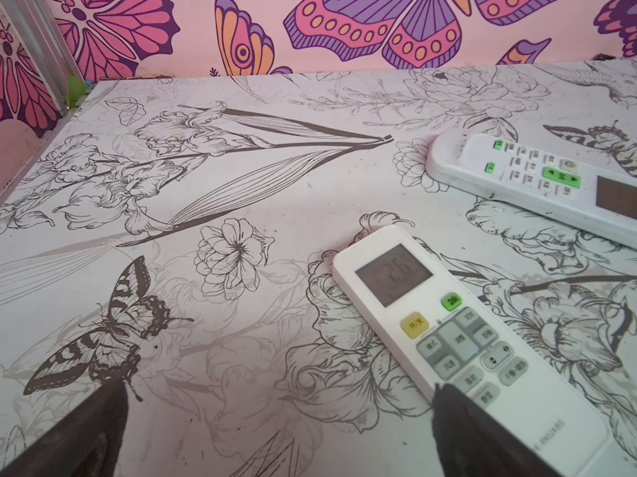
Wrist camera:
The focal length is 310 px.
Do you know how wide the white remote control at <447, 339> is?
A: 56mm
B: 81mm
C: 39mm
A
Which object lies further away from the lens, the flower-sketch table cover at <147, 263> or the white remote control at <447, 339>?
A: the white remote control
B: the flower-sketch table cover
B
